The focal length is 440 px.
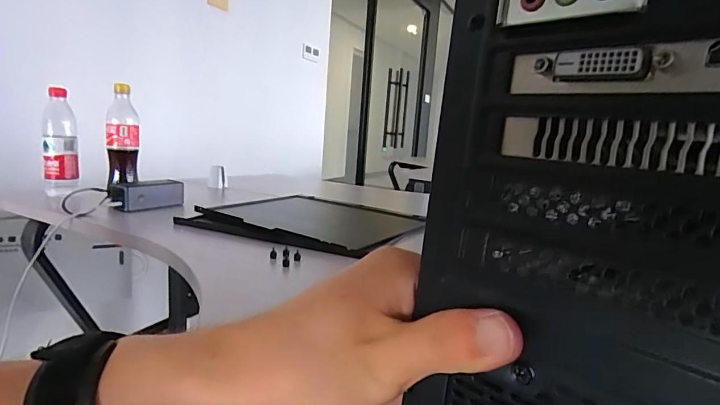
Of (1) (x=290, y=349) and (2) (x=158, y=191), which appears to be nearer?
(1) (x=290, y=349)

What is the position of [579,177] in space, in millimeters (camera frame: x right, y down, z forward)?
(66, -7, 132)

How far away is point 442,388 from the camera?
17.1 cm

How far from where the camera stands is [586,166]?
5.15 inches

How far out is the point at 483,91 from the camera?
0.155m

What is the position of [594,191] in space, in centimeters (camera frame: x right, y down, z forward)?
(6.9, -0.3, 12.9)

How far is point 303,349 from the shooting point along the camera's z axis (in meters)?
0.166

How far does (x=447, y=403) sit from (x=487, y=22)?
0.465 feet

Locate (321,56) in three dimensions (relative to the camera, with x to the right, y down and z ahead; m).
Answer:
(-0.232, -0.870, 2.615)

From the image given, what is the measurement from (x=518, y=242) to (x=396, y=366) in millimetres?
64

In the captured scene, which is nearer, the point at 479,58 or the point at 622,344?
the point at 622,344

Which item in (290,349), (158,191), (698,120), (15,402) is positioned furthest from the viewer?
(158,191)

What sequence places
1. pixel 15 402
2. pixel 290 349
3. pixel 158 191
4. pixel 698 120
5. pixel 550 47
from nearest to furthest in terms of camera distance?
pixel 698 120, pixel 550 47, pixel 290 349, pixel 15 402, pixel 158 191

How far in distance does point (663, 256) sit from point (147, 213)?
88.6 cm

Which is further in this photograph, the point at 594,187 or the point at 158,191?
the point at 158,191

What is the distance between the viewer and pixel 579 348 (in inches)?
5.24

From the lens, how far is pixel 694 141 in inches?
4.46

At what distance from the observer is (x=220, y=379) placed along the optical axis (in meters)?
0.167

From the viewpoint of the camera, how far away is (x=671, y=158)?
11.8cm

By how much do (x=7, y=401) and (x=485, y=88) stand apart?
9.84 inches

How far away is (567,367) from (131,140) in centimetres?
97.3

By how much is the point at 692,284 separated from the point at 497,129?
0.072m

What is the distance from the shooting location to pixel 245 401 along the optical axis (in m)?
0.163
